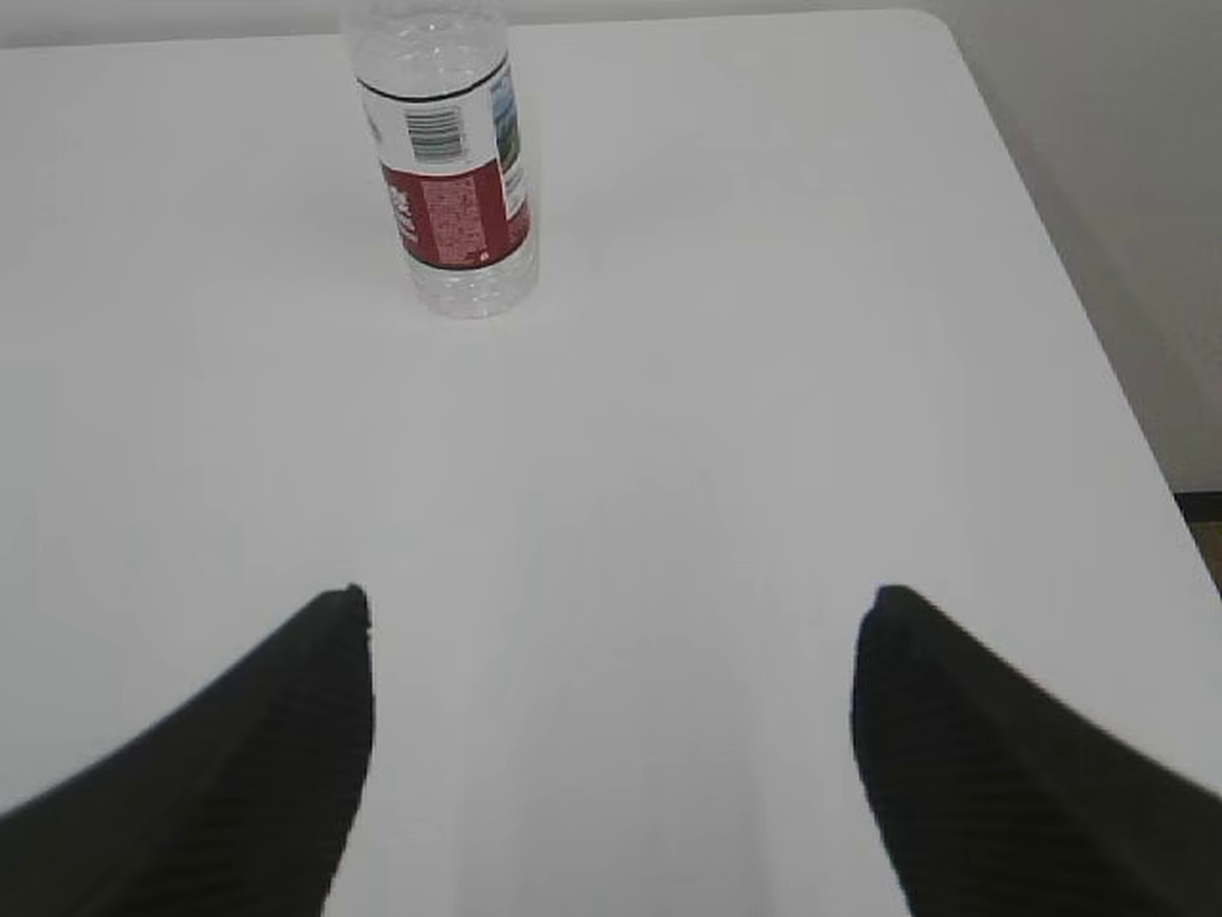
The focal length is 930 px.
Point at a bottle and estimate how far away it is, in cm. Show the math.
Pixel: (430, 58)
Edges: (383, 163), (519, 143)
Size in pixels = √((519 − 383)² + (163 − 143)²) = 137 px
Real size ≈ 5.6 cm
Depth = focal length × real size / size in pixels = 930 × 5.6 / 137 = 38.0 cm
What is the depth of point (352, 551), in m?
0.374
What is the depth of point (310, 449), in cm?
40.5
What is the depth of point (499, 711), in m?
0.331
